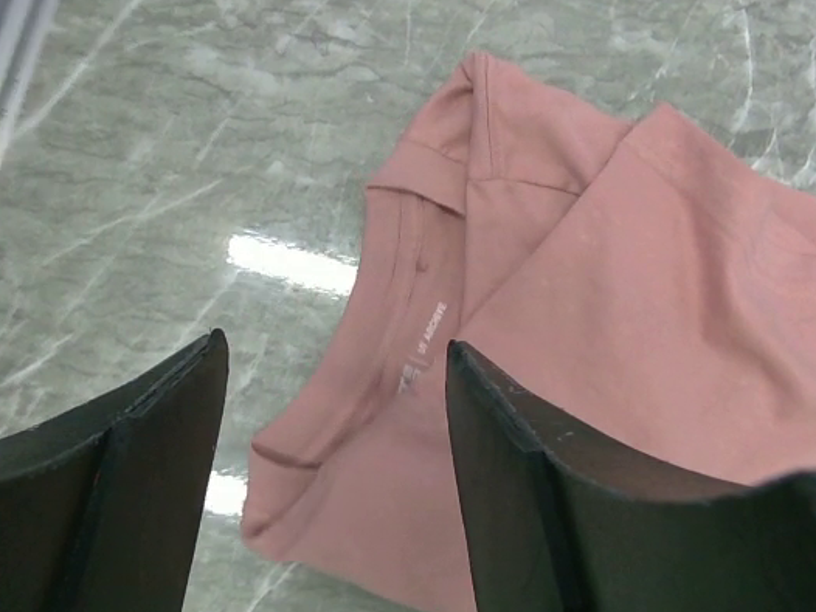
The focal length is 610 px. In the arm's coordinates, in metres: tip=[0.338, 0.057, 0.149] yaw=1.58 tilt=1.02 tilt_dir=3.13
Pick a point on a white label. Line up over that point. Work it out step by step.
White label: pixel (424, 335)
Spot straight below the gripper: (339, 359)
Gap right in the image: about 0.039 m
Gap up in the image: about 0.011 m
Image right, in the arm's axes = (cos(yaw), sin(yaw)) = (cos(1.58), sin(1.58)) = (-0.009, 1.000)
Image up, in the arm's axes = (-sin(yaw), cos(yaw)) = (-1.000, -0.009)
Move = gap right * image right + gap up * image up = 0.039 * (-0.009, 1.000) + 0.011 * (-1.000, -0.009) = (-0.011, 0.039) m
Target = tip + move = (0.338, 0.057) + (-0.011, 0.039) = (0.327, 0.096) m
Length of the move = sqrt((-0.011)^2 + 0.039^2) = 0.041 m
Lined up already (within 0.02 m)? 0.041 >= 0.02, so no
